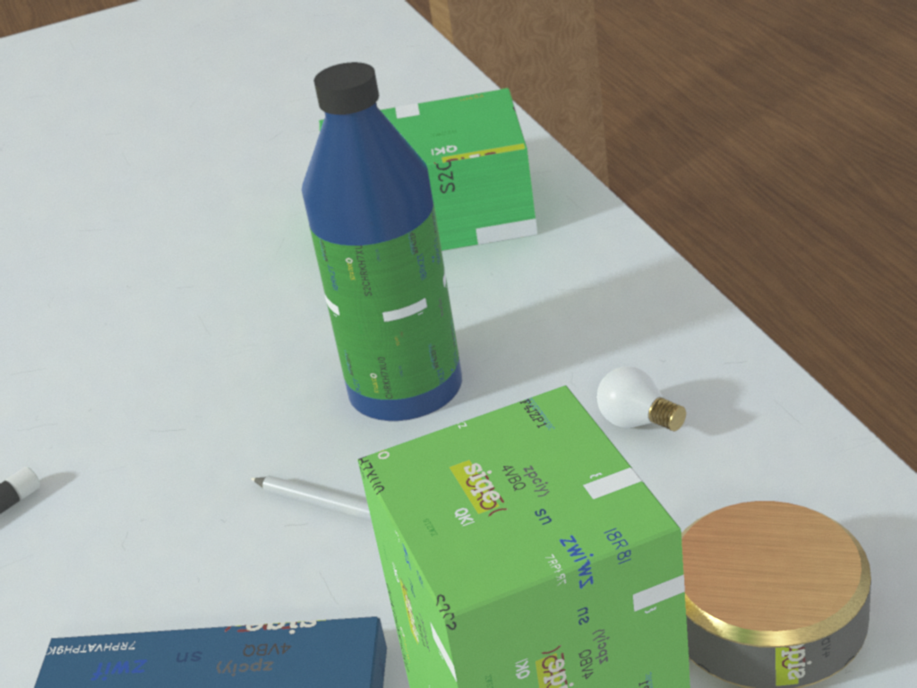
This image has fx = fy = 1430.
Question: How far is it from the can located at [774, 595] over to the bulb located at [637, 400]? Reply in plain English.
Answer: The real-world distance between the can located at [774, 595] and the bulb located at [637, 400] is approximately 157 mm.

Question: Guess how far the bulb located at [637, 400] is from the lens. Reply in plain English.
Answer: The bulb located at [637, 400] lies at roughly 720 mm from the camera.

Question: Distance from camera: which is greater, the bottle located at [379, 254] or the can located at [774, 595]? Reply in plain English.
Answer: Of the bottle located at [379, 254] and the can located at [774, 595], the camera is farther from the bottle.

Question: Now find how far the bottle located at [379, 254] is from the surface at [452, 651]. Reply in plain English.
Answer: Taking depth into account, the surface at [452, 651] and the bottle located at [379, 254] are 357 mm apart.

Question: distance from the surface at [655, 423] to the surface at [676, 573]? Reply in plain English.
Answer: From the surface at [655, 423] to the surface at [676, 573] it is 332 mm.

Question: Nearer to camera: the surface at [431, 318], or the surface at [492, 182]? Reply in plain English.
Answer: Of the two, the surface at [431, 318] and the surface at [492, 182], the one nearest the camera is the surface at [431, 318].

Question: Tell me how far it is between the surface at [431, 318] and the surface at [539, 396]. Reply in plain English.
Answer: Going straight from the surface at [431, 318] to the surface at [539, 396] covers 309 mm.

Question: What depth would a depth sensor at the camera report for the surface at [676, 573]? Reply in plain English.
Answer: In camera coordinates, the surface at [676, 573] has a depth of 394 mm.

